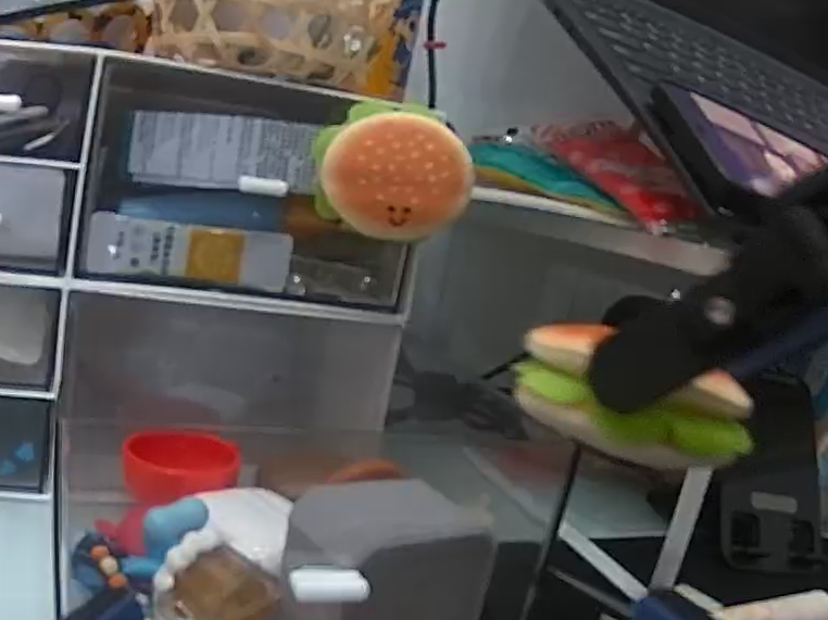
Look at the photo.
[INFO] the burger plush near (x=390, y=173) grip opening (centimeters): 6.2
